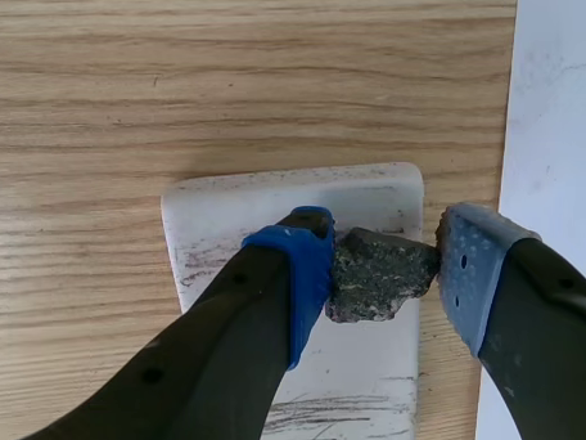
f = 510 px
[request] Based on this photo, what's the distance between the gray mineral at x=375, y=282 and the white streak plate at x=246, y=211?
[reply] Approximately 1.5 in
[request] Estimate the distance that separates pixel x=44, y=71 and pixel x=302, y=151.
[reply] Approximately 2.3 in
[request] For this image, determine the depth of the white streak plate at x=246, y=211.
[reply] Approximately 4.5 in
[request] Are the camera and the gray mineral at x=375, y=282 separated by more than 10 in? (yes/no)
[reply] No
[request] What distance separates pixel x=25, y=263 from the camera?
[reply] Approximately 5.2 in
[request] Depth estimate for pixel x=95, y=185, please.
[reply] Approximately 4.9 in
[request] Give me the range from the camera to pixel x=302, y=151.
[reply] Approximately 4.9 in
[request] How distant is pixel x=346, y=287 from pixel x=95, y=185?
[reply] Approximately 2.6 in
